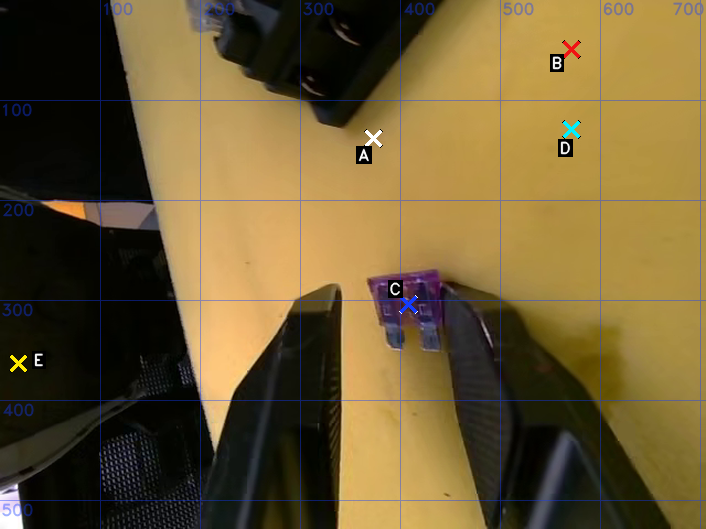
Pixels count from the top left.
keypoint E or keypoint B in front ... Keypoint B
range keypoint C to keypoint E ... 233 mm
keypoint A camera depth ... 109 mm
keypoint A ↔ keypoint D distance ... 48 mm
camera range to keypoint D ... 75 mm
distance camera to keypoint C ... 99 mm
